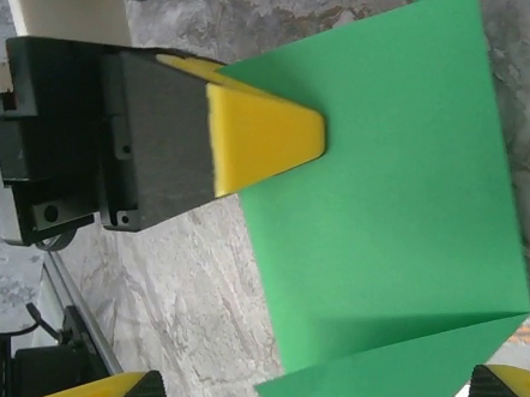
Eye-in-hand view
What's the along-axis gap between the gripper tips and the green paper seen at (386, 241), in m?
approx. 0.070 m
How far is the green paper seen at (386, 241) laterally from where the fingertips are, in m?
right: 0.024 m
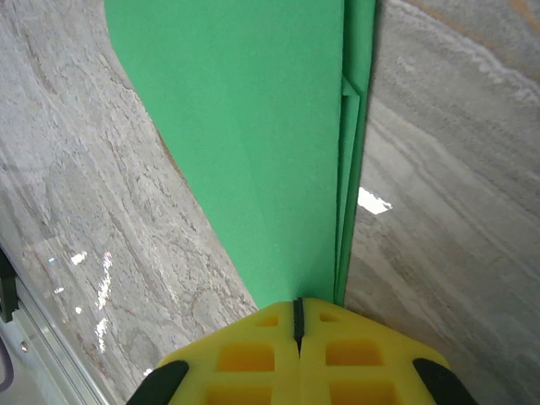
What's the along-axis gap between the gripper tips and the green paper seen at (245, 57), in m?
approx. 0.014 m
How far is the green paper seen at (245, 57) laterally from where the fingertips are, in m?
left: 0.012 m
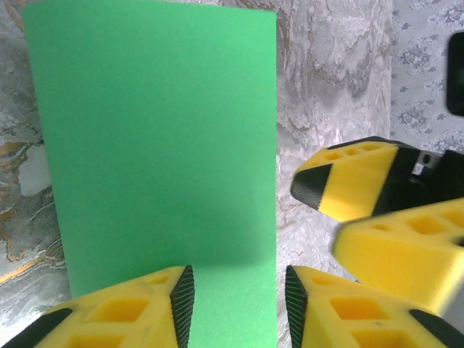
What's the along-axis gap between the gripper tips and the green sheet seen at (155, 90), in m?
approx. 0.022 m
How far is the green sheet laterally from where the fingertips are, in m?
left: 0.027 m
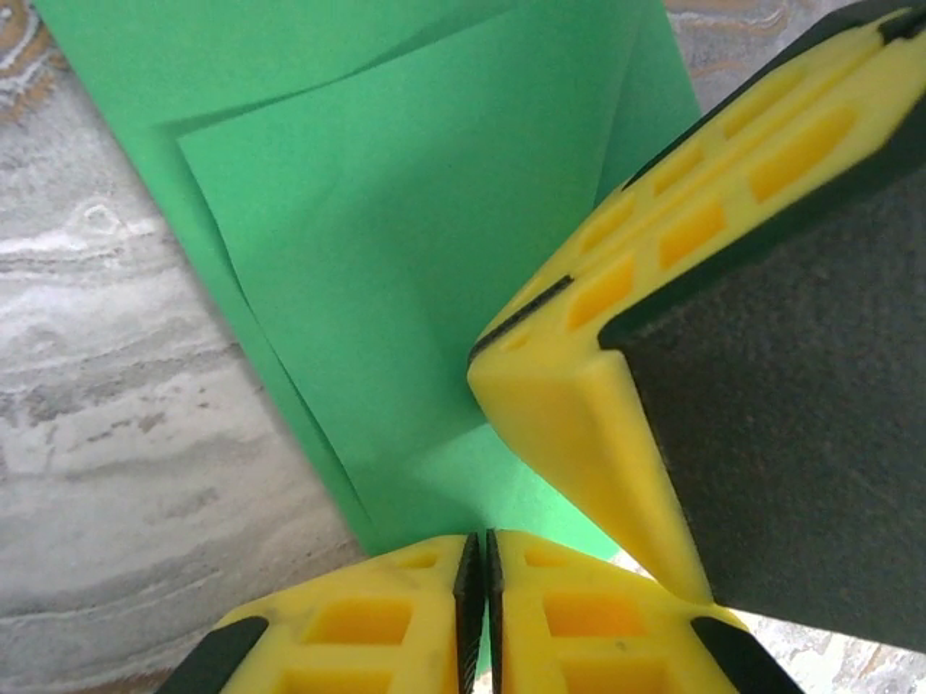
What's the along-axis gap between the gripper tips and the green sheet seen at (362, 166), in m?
approx. 0.015 m
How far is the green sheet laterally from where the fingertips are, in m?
left: 0.017 m
